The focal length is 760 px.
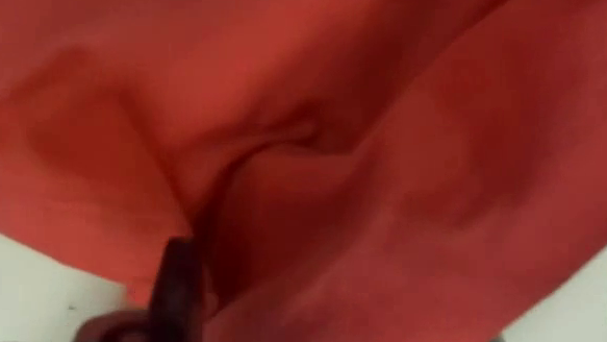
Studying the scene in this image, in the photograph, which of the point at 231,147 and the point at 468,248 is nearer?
the point at 468,248

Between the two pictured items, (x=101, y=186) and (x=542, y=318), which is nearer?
(x=101, y=186)

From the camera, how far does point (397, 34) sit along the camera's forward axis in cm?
19.6

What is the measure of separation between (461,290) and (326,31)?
0.257 feet

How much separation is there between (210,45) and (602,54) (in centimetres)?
9.2

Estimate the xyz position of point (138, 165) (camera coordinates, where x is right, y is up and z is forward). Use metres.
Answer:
(-0.042, 0.001, 0.192)

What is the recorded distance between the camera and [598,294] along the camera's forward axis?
0.259 meters

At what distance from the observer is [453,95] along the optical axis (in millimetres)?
163

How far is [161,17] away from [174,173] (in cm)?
4.5

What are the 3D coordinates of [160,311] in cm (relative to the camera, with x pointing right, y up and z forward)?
(-2.4, -2.3, 12.5)

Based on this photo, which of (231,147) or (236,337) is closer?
(236,337)

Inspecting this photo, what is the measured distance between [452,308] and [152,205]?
79mm

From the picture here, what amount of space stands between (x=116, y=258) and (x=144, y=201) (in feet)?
0.051

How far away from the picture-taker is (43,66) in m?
0.174

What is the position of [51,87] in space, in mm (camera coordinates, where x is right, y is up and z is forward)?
(-60, 20, 178)

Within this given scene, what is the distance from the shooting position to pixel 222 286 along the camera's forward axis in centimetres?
19.7

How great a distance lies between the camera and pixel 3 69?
169mm

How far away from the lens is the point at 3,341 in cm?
24.9

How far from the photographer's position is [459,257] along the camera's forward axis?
0.484 ft

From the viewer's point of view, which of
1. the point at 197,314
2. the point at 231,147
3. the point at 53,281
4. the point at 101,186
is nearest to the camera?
the point at 197,314

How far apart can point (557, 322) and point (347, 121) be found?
117mm

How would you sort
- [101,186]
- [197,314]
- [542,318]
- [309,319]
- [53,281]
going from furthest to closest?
[542,318] > [53,281] > [101,186] > [309,319] > [197,314]

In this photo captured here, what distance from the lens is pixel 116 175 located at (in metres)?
0.186
